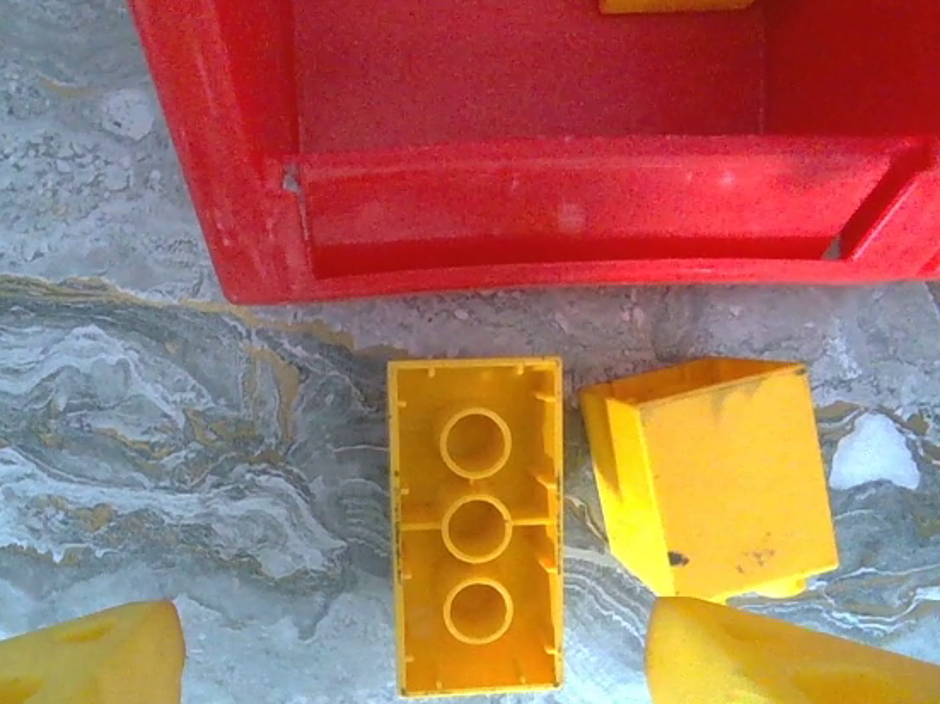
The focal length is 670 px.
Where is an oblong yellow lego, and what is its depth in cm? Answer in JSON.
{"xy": [473, 524], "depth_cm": 12.7}
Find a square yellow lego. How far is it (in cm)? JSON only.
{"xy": [708, 476], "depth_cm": 11.6}
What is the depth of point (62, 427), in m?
0.140
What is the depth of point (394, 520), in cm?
12.2
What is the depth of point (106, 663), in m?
0.073
